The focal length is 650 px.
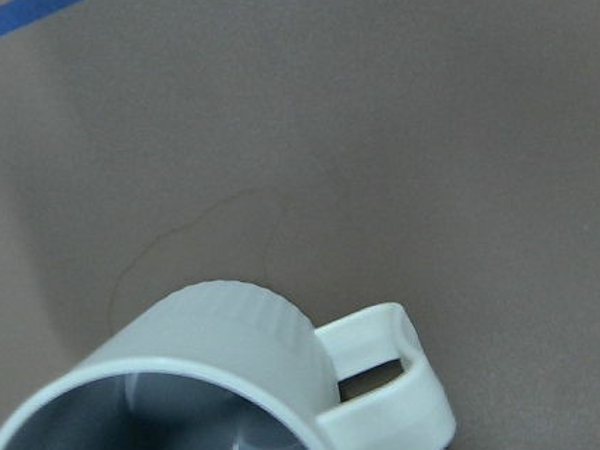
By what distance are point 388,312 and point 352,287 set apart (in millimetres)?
17

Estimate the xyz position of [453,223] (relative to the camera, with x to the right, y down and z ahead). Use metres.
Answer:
(0.052, -0.001, 0.225)

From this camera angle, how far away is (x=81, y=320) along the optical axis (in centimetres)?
23.4

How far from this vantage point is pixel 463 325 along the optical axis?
0.229 meters

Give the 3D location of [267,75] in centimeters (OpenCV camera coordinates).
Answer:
(-1.1, -5.1, 22.1)

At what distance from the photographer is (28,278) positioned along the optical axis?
9.18 inches

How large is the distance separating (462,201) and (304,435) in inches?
4.41

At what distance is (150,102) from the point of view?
22.4 cm

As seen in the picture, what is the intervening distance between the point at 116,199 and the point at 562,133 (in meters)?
0.153

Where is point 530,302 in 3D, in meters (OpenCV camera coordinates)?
(0.077, 0.026, 0.228)

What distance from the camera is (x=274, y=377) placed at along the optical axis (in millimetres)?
156

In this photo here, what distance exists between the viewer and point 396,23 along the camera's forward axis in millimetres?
218

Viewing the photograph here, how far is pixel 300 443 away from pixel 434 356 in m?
0.055

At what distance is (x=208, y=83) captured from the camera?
222 mm

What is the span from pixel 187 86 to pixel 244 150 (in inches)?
1.18

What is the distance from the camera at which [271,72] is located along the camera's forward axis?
0.725ft

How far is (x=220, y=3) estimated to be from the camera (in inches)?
8.61

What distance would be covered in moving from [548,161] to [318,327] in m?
0.095
